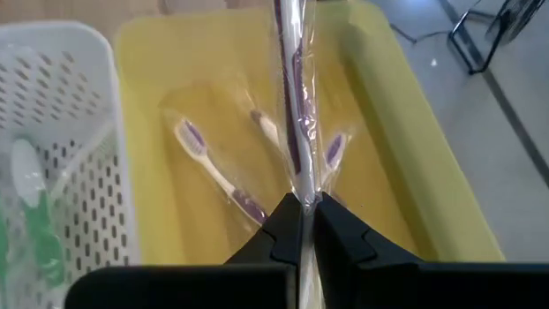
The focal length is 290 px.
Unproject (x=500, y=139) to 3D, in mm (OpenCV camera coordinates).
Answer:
(1079, -70, 1329)

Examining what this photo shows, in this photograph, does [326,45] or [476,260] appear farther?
[326,45]

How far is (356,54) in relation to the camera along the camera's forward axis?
0.255 m

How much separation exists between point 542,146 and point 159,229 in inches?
71.10

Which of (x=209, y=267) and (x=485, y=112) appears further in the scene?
(x=485, y=112)

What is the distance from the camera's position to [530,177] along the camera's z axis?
1.279 meters

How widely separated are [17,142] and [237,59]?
167 millimetres

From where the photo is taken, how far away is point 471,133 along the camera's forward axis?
132.3 centimetres

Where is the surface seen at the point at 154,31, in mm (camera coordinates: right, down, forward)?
(-77, -79, 185)

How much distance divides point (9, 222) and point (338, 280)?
0.625 feet

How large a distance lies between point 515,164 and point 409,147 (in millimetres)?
1479

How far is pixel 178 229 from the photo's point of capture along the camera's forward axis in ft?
0.651

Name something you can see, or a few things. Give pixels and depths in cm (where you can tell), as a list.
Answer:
- wrapped purple toothbrush (294, 100)
- white basket (73, 100): 19.0 cm
- yellow bin (396, 118): 22.6 cm

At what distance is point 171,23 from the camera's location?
7.35 inches

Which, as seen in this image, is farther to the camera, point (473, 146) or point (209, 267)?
point (473, 146)

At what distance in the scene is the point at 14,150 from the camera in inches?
7.47

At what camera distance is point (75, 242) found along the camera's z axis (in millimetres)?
183

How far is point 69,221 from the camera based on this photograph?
18.1cm
